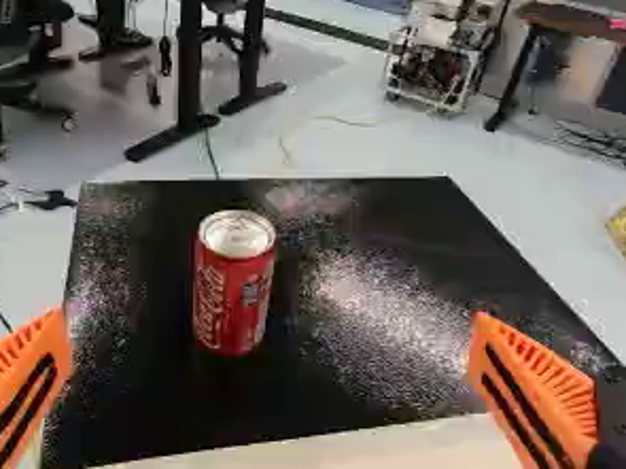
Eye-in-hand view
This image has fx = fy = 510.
Question: Does the red can at (236, 240) measure less than 1 in from side to side?
Answer: no

Question: The red can at (236, 240) — real length? I need it in inches. Tell me briefly.
Answer: Probably 4.5 in.

Question: How far away does the red can at (236, 240) sit from the point where this was shot? I need it in inches. Tell me briefly.
Answer: Approximately 14.0 in.

